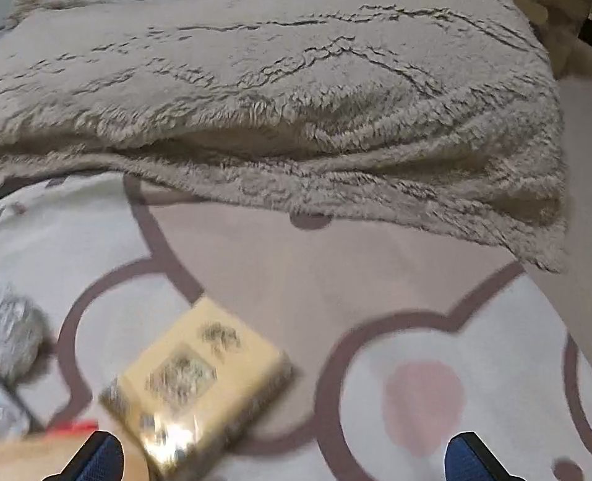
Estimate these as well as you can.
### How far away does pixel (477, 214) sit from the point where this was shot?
around 23.3 cm

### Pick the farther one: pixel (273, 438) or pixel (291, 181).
pixel (291, 181)

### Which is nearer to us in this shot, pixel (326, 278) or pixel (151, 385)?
pixel (151, 385)

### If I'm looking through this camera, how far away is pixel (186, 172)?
around 23.8 cm

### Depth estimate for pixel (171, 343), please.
around 16.0 cm

